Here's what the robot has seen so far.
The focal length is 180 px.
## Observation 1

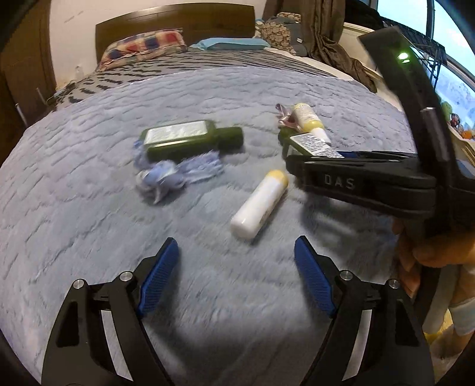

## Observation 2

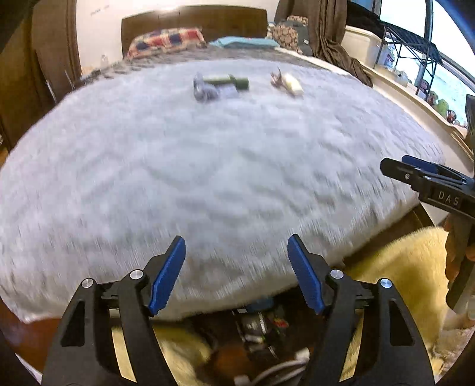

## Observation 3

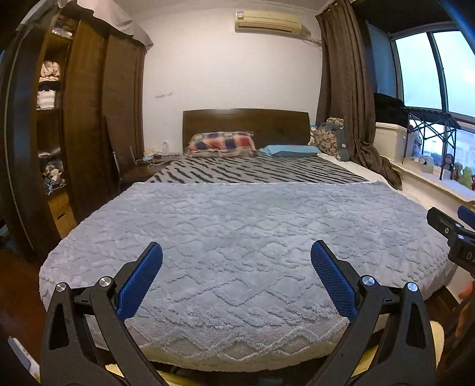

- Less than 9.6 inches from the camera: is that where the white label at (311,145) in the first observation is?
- yes
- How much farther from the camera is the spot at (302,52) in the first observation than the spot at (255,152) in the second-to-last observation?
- 34.7 inches
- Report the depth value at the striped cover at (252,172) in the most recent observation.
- about 45.2 inches
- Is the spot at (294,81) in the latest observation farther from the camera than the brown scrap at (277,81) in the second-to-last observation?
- yes
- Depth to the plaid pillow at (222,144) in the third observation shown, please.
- about 64.6 inches
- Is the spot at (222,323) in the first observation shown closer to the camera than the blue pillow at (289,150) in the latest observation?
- yes
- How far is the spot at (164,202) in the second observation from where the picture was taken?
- about 5.3 inches
